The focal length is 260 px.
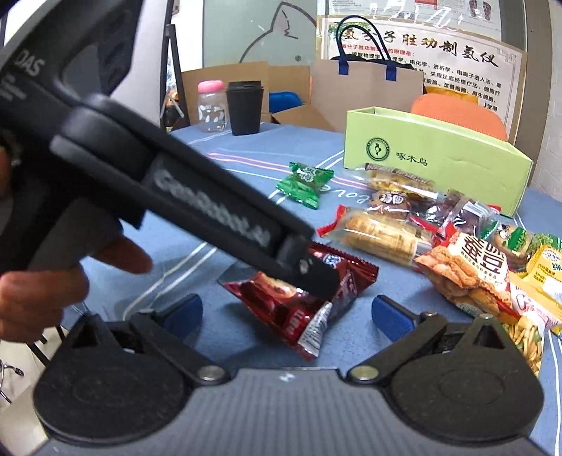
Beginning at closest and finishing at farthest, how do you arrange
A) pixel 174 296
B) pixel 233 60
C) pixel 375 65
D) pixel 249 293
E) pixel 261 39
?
pixel 249 293, pixel 174 296, pixel 375 65, pixel 261 39, pixel 233 60

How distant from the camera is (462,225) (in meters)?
0.226

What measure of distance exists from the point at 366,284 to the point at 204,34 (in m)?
1.854

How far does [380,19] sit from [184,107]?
0.928 metres

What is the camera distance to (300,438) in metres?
0.037

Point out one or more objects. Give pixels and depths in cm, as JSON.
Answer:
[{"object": "black cup", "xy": [244, 109], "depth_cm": 52.9}, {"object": "pink-capped bottle", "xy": [211, 105], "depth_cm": 57.8}]

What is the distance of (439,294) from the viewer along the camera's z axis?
0.173 metres

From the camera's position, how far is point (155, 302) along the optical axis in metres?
0.167

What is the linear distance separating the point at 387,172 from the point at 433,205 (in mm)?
62

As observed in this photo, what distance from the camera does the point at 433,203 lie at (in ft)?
0.816

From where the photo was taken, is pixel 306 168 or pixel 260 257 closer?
pixel 260 257

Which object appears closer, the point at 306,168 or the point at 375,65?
the point at 306,168

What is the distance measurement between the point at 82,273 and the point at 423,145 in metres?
0.382

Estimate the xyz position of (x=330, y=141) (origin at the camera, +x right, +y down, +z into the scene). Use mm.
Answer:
(87, -193, 521)

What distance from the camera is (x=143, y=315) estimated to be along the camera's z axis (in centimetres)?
8.1

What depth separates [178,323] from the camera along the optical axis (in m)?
0.101

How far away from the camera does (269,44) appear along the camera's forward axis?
116.4 centimetres

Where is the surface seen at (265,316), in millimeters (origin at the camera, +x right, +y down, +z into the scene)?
(-13, 45, 139)
